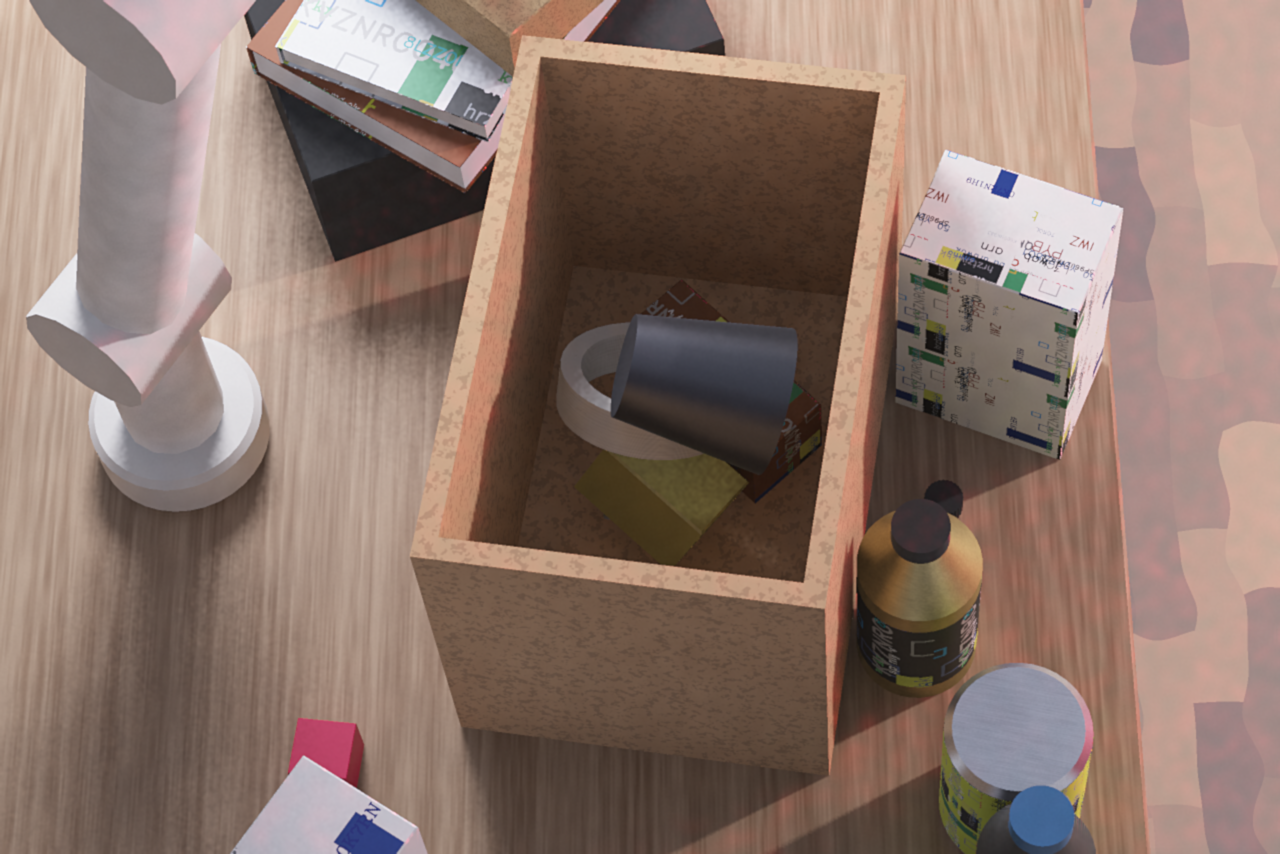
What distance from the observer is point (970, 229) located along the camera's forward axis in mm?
1647

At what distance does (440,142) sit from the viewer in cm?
175.0

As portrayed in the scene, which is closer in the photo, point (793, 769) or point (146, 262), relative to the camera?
point (146, 262)

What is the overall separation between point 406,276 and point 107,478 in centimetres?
20.8

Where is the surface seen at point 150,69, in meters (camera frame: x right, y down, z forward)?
(-0.196, -0.143, 1.280)

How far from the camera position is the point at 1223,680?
2372 millimetres

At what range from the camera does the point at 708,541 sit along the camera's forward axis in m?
1.757

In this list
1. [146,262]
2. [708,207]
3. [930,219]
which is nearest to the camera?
[146,262]

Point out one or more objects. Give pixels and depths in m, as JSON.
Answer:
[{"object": "cap", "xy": [946, 496], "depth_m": 1.751}, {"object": "cup", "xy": [707, 385], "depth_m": 1.602}]

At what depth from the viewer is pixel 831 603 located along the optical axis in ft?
5.056

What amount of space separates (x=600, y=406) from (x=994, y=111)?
1.174 ft

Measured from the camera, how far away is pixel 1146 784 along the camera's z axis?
92.08 inches

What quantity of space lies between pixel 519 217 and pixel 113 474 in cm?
29.5

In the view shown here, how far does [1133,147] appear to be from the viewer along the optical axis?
8.485 ft

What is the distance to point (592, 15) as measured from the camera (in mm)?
1799

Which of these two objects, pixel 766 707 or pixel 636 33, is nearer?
pixel 766 707

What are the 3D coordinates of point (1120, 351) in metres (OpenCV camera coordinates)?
(0.377, -0.059, 2.502)

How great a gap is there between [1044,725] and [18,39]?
78.2 centimetres
